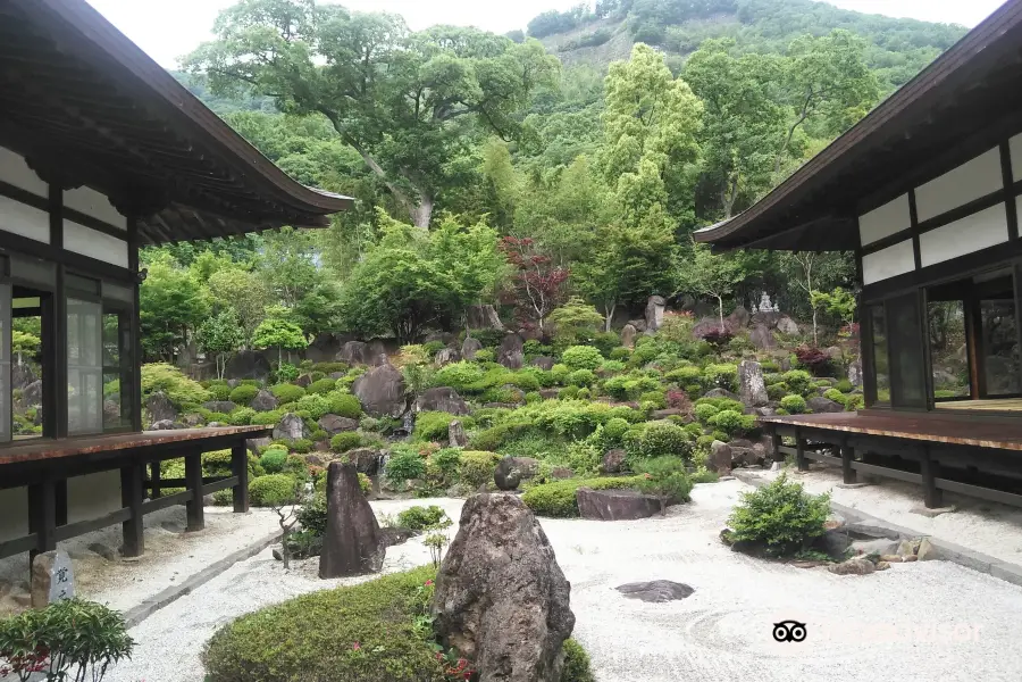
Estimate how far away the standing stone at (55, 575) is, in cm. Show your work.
Opposite edges: (52, 550), (52, 603)
Actual size ≈ 35.7 cm
Size in the image = 603 - 550 = 53 px
Focal length ≈ 690 px
Distance from the camera = focal length × actual size / size in the image = 690 × 35.7 / 53 = 464.8 cm
